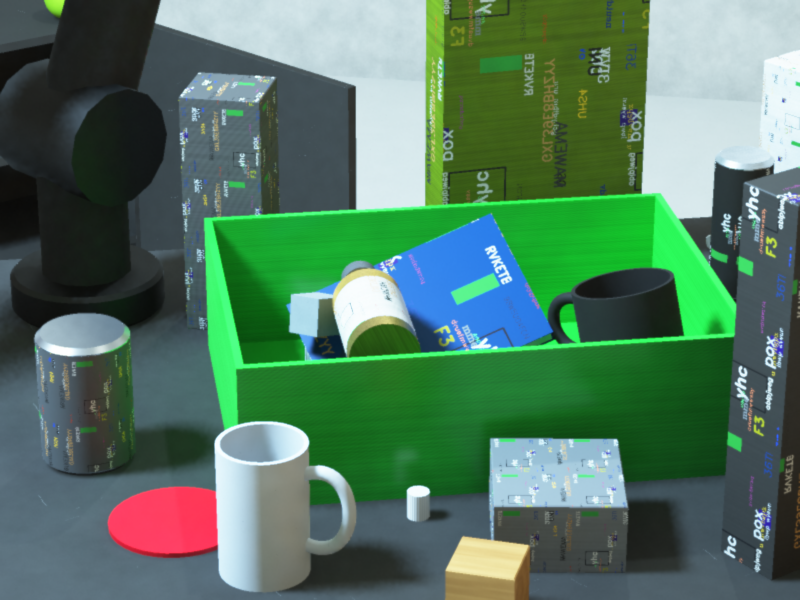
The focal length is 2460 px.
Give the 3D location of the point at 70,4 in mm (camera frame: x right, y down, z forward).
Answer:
(-284, -255, 2126)

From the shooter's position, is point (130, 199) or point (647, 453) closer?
point (647, 453)

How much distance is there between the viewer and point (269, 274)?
6.984 feet

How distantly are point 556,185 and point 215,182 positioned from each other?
13.12 inches

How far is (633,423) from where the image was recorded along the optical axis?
1904mm

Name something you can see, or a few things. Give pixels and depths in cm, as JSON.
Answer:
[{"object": "can", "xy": [85, 393], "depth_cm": 190.0}, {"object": "box", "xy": [224, 164], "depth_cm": 211.5}]

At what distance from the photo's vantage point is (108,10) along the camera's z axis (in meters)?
2.112

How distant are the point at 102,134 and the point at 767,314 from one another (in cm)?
66.2

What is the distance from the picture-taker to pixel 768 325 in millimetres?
1722

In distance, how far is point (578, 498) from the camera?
178.5 centimetres

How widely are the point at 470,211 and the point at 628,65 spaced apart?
224 millimetres

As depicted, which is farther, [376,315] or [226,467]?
[376,315]

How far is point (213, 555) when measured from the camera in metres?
1.820

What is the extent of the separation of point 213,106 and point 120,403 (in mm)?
307

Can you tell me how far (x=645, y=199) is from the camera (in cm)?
215.4

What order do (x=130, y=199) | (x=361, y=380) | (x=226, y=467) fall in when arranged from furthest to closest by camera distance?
(x=130, y=199)
(x=361, y=380)
(x=226, y=467)

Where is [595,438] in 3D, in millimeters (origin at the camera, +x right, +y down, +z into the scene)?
(151, 107, 1904)

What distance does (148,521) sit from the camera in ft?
6.098
